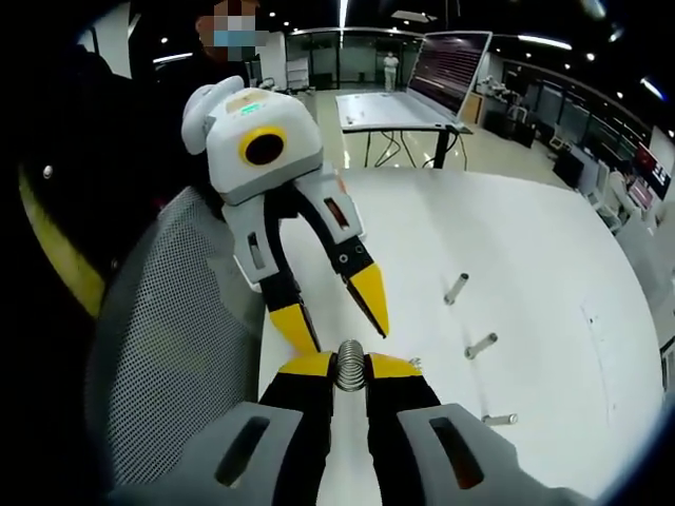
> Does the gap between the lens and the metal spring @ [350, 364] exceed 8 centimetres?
yep
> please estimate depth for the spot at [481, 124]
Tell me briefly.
About 331.8 centimetres.
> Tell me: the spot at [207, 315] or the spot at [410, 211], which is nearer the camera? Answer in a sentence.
The spot at [207, 315] is closer to the camera.
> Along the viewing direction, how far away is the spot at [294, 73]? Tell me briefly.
Estimated at 406.3 centimetres.
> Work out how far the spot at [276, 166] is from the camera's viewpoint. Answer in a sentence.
It's 12.5 centimetres away.
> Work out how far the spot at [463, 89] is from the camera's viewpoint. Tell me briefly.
Approximately 30.8 centimetres.
